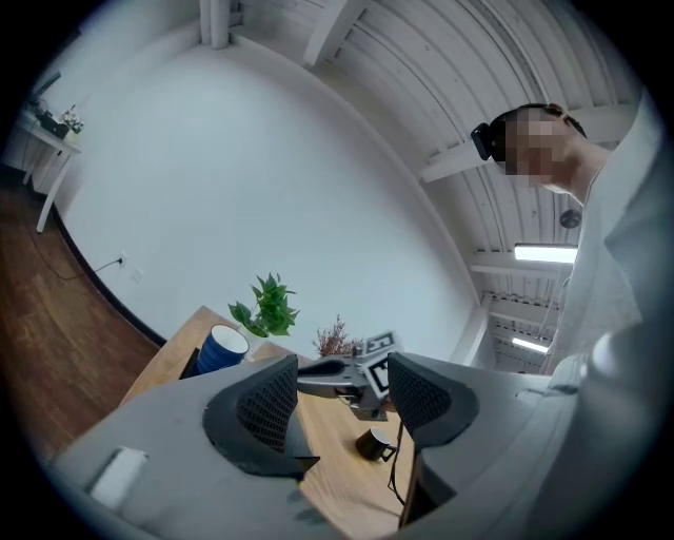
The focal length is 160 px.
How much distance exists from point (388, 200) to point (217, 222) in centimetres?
141.3

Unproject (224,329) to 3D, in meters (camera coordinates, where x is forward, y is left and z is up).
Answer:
(0.251, 0.215, -0.111)

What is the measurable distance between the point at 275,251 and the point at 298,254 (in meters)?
0.164

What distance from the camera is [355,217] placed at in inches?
50.17

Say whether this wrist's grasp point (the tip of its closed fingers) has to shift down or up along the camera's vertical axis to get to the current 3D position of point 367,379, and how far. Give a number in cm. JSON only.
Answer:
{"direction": "down", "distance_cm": 11.4}

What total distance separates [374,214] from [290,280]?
0.902 metres

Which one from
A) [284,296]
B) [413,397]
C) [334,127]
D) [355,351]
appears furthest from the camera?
[334,127]

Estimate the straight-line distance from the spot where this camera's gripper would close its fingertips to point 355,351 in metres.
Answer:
0.192

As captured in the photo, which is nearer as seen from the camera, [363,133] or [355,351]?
[355,351]

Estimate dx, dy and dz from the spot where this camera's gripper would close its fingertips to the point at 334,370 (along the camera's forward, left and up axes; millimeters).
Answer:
(168, 18, -141)

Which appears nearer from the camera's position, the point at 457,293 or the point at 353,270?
the point at 353,270

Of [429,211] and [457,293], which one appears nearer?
[429,211]

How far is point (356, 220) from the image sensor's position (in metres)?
1.281

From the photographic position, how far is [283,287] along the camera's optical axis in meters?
0.547

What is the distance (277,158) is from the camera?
99.2 centimetres

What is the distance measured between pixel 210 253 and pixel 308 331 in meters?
0.897

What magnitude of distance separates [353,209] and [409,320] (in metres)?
1.271

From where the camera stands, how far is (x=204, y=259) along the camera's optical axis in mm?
871

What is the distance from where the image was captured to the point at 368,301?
4.506 ft

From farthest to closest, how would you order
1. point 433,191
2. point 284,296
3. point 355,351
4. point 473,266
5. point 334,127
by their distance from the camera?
1. point 473,266
2. point 433,191
3. point 334,127
4. point 284,296
5. point 355,351

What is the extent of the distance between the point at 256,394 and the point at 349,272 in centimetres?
124.0

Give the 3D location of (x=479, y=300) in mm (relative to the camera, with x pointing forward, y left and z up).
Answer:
(2208, -2432, -516)

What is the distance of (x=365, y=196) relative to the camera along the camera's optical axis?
130.3 cm

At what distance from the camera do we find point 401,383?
0.237 feet

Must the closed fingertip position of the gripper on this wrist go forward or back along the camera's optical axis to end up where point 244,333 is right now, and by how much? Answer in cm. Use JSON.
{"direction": "forward", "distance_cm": 33.4}

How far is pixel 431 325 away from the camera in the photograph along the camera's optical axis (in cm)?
178.0

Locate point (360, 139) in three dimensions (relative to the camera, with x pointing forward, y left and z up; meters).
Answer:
(1.248, -0.202, 1.234)
